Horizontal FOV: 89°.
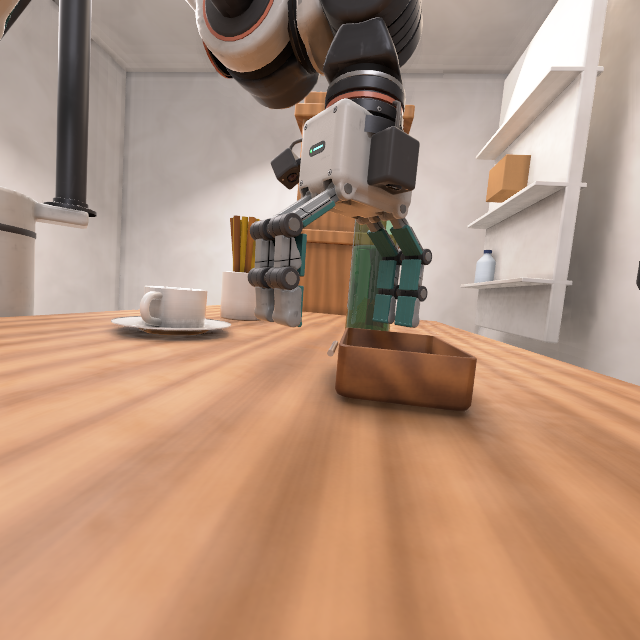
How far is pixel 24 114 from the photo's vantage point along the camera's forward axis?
211.3cm

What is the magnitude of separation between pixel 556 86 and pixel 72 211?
186.3 cm

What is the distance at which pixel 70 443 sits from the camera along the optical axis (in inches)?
5.84

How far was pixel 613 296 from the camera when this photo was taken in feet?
4.283

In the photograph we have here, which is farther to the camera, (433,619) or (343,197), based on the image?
(343,197)

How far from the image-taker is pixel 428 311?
2753 millimetres

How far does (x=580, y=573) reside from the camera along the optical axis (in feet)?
0.322

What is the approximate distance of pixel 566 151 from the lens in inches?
52.91

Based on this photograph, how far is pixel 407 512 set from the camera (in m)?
0.120

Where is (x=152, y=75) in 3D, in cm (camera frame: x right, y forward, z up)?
(-150.6, 289.8, 219.9)

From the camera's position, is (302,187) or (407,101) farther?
(407,101)

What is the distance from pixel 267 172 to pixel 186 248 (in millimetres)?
1010

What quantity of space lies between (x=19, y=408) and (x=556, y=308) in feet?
5.461

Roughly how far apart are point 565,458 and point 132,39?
3.637m

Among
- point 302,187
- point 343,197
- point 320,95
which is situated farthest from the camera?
point 320,95

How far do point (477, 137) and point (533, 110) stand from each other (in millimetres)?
1163

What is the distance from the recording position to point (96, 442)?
0.151 meters

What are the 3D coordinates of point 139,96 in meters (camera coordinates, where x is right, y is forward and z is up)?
(-1.639, 2.927, 2.029)

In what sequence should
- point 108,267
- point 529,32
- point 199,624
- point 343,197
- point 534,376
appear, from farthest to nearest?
point 108,267, point 529,32, point 534,376, point 343,197, point 199,624

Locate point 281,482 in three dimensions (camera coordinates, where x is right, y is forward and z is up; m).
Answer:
(-0.016, 0.132, -0.067)

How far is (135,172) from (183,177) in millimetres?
474

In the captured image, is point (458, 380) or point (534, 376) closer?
point (458, 380)

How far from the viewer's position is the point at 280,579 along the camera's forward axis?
8.8cm
